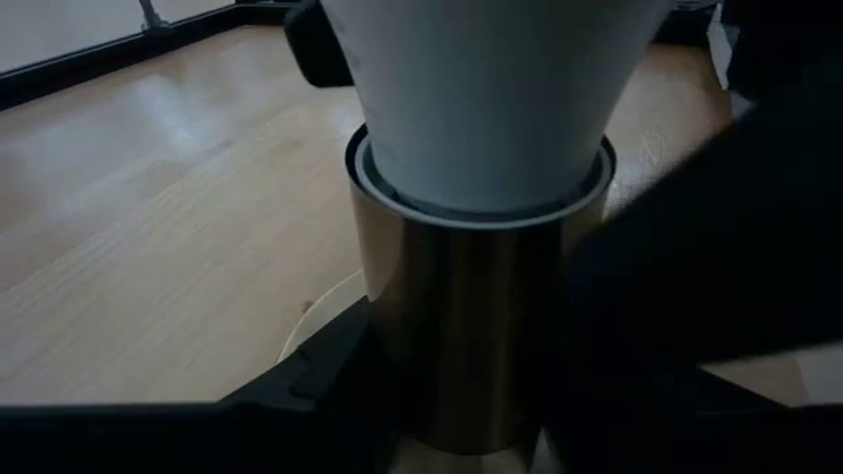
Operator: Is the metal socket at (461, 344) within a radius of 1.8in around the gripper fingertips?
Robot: Yes
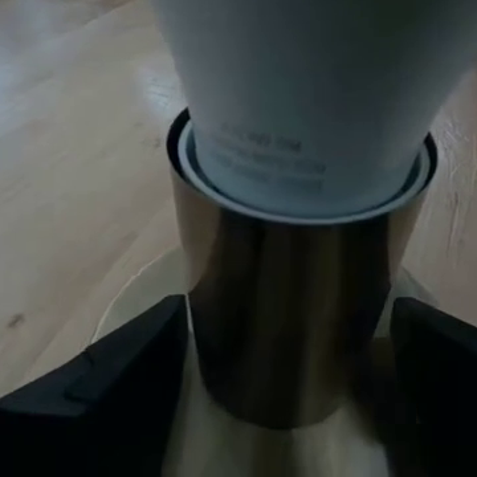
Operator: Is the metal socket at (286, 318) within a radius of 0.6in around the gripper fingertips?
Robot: No
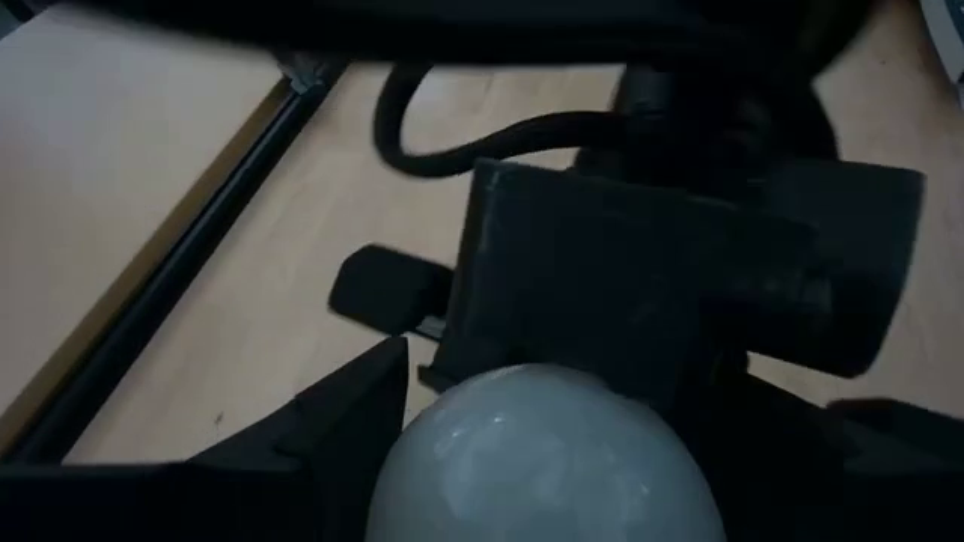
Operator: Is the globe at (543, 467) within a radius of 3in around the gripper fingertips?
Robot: Yes
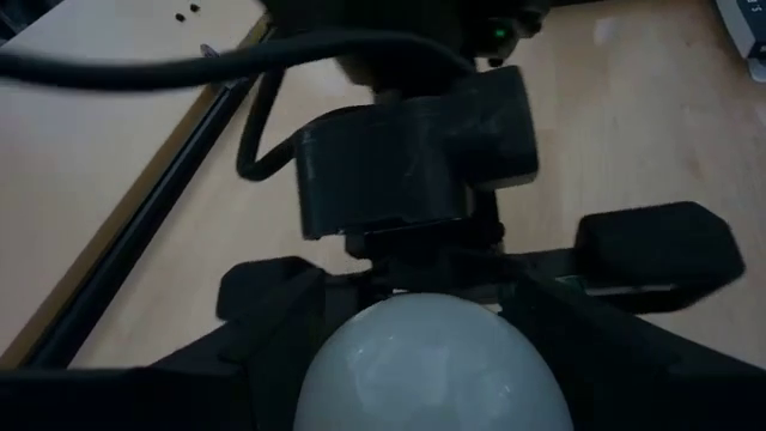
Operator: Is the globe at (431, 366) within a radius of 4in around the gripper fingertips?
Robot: Yes
